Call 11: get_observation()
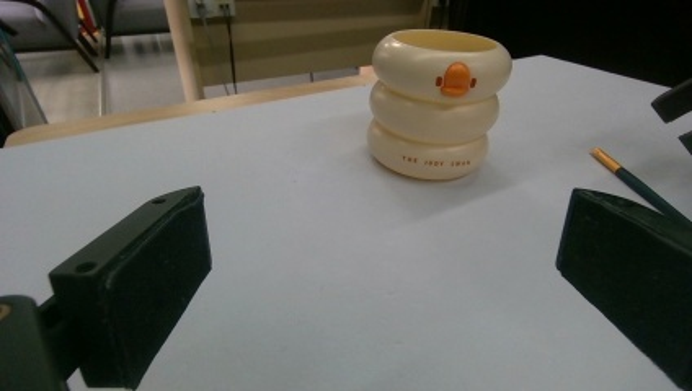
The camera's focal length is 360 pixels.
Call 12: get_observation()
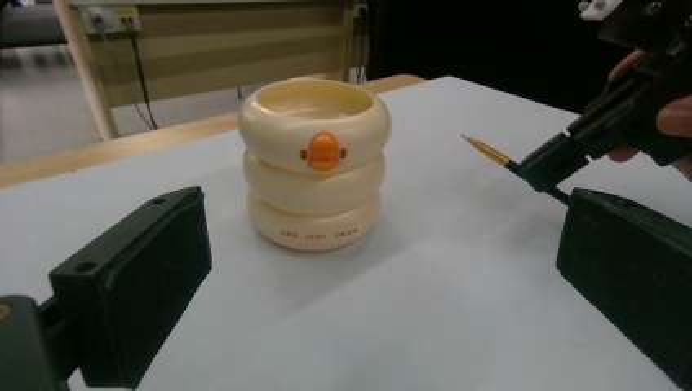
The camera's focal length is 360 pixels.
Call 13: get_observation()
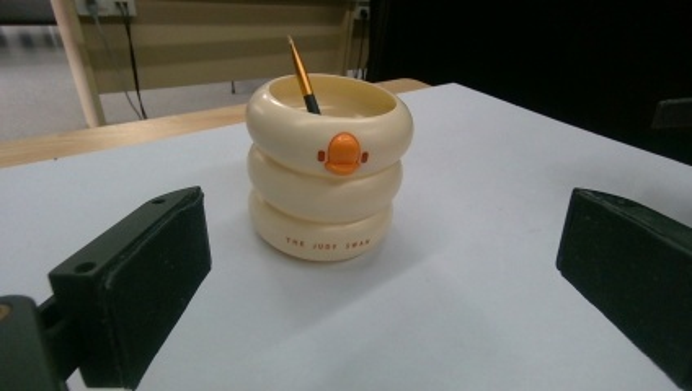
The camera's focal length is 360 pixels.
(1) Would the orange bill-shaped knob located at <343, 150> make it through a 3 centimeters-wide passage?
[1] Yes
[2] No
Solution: 1
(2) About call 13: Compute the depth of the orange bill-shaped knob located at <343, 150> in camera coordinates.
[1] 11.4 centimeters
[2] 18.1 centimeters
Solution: 2
